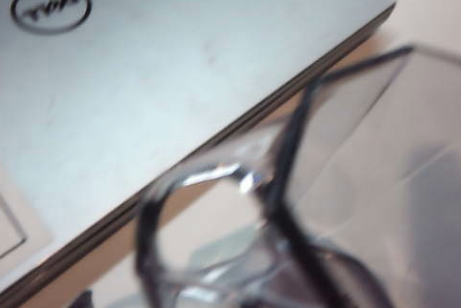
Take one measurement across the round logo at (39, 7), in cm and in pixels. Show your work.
True size: about 4.0 cm
Endpoints: (10, 7), (90, 7)
Apparent size = 90 - 10 = 80 px
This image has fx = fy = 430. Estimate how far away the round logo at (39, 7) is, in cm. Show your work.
Distance = focal length * true size / apparent size = 430 * 4.0 / 80 = 21.5 cm
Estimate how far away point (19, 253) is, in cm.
15.3
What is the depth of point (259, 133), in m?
0.214
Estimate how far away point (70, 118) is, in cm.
18.8
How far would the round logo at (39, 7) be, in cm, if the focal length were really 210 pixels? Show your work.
Distance = focal length * true size / apparent size = 210 * 4.0 / 80 = 10.5 cm
